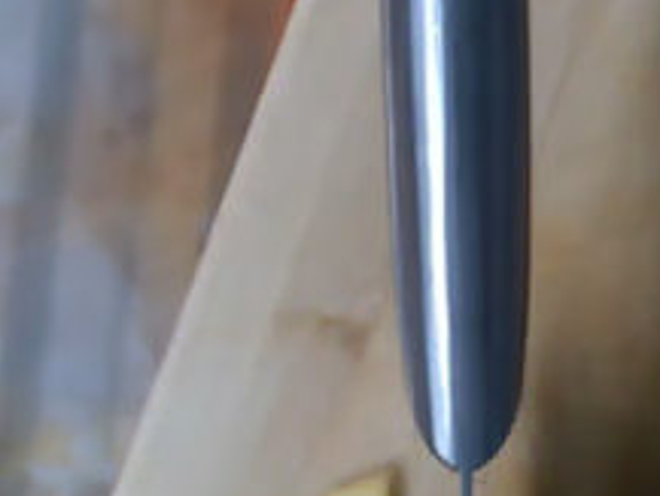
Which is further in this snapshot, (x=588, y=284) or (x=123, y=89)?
(x=123, y=89)

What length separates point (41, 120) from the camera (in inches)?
12.24

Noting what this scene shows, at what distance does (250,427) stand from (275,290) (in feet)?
0.10

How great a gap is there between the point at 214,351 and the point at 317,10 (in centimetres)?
7.5

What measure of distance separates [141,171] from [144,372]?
0.147 feet

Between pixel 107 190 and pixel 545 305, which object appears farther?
pixel 107 190

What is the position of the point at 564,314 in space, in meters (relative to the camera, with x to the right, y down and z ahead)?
(0.050, 0.014, 0.290)

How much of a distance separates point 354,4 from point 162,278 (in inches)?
2.97

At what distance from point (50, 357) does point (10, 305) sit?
0.01 metres

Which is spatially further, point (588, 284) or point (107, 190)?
point (107, 190)

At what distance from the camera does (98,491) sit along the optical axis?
1.039ft

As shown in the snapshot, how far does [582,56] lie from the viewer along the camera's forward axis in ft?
0.93

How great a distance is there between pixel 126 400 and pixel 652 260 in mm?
121

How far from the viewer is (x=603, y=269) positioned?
0.29m

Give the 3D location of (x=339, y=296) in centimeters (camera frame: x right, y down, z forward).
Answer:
(0.2, 1.0, 29.2)

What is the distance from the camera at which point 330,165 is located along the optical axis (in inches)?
11.38

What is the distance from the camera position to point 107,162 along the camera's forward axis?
1.019 ft

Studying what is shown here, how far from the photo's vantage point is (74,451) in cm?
31.6

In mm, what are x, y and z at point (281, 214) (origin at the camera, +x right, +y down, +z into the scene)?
(-10, -7, 291)

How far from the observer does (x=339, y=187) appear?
289 mm

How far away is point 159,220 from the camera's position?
311mm
